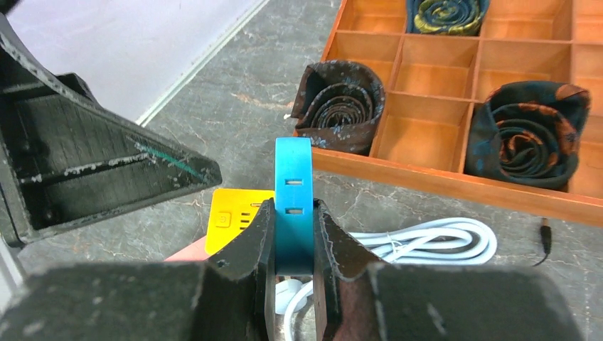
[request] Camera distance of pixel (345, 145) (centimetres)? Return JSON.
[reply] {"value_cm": 32.1}
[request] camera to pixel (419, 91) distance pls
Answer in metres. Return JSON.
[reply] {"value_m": 0.377}
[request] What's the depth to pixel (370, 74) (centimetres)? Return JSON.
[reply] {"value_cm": 31.7}
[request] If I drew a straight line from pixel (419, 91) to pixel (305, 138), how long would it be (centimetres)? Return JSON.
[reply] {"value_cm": 28.7}
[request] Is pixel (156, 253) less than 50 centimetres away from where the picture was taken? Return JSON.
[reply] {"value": true}
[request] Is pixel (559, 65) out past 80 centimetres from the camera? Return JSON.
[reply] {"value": false}
